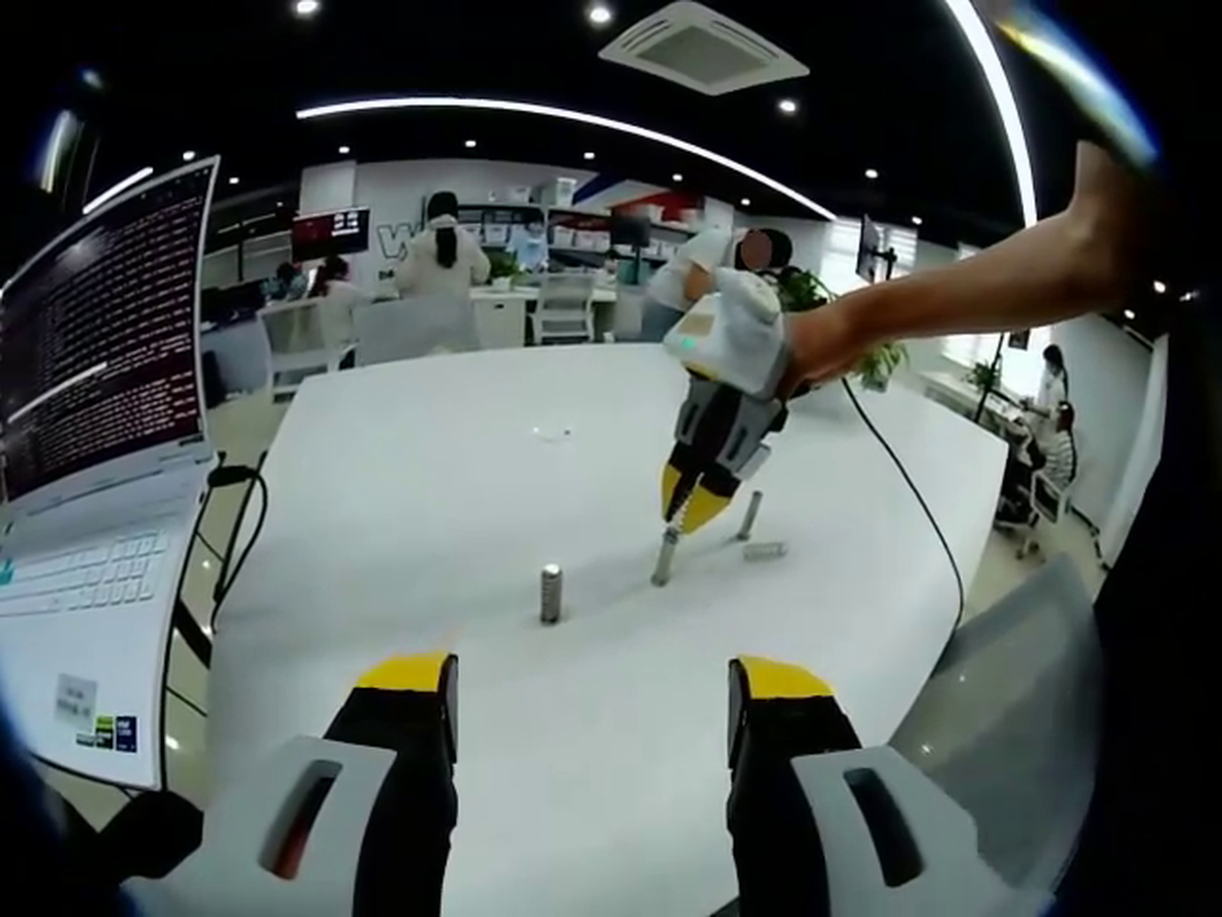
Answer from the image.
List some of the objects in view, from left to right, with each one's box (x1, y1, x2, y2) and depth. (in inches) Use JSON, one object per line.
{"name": "black monitor", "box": [292, 208, 370, 264], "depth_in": 87.8}
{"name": "white office chair", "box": [353, 296, 479, 367], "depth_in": 45.9}
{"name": "green potted plant", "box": [489, 250, 523, 290], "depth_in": 130.5}
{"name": "white office chair", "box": [531, 273, 596, 346], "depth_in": 118.8}
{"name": "black monitor", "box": [609, 214, 651, 248], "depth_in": 148.7}
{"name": "green potted plant", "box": [777, 267, 907, 392], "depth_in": 31.8}
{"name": "black monitor", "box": [855, 216, 882, 283], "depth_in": 62.0}

